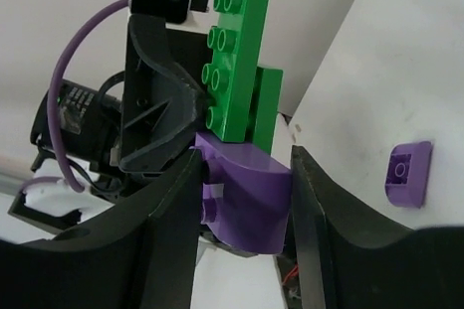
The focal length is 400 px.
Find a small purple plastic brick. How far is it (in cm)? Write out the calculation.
Position in the image: (410, 160)
Endpoints: (403, 205), (411, 143)
Size in pixels = sqrt((411 - 403)^2 + (205 - 143)^2) = 63 px
Real size: about 5.8 cm
Depth = focal length * real size / size in pixels = 400 * 5.8 / 63 = 36.8 cm
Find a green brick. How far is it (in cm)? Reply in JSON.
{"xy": [235, 37], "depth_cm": 15.6}
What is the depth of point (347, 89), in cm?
56.2
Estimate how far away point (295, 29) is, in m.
0.73
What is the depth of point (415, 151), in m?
0.36
